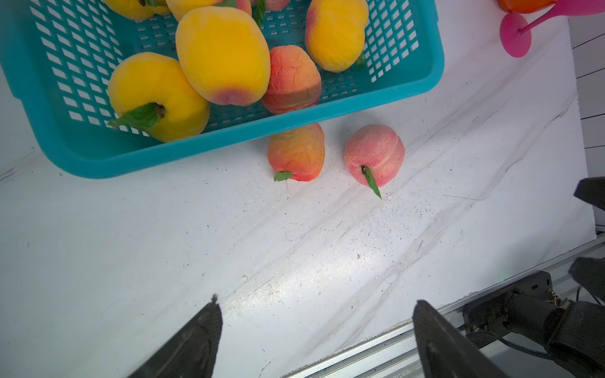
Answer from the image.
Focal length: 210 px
What depth would a depth sensor at the camera report for the orange-red peach located at column 296, row 153? A rough figure will do. Tell me briefly. -> About 0.22 m from the camera.
Work out whether the spot at pixel column 328, row 264 or the spot at pixel column 279, row 140 is the more distant one. Answer in a sentence. -> The spot at pixel column 328, row 264 sits farther back.
Identify the one closer to the camera: the spot at pixel column 460, row 212 or the spot at pixel column 115, row 189. Answer in a sentence. -> It looks like the spot at pixel column 115, row 189 is nearer.
depth of the spot at pixel column 469, row 56
A rough figure will do. Tell me briefly. -> Looks like 0.36 m.
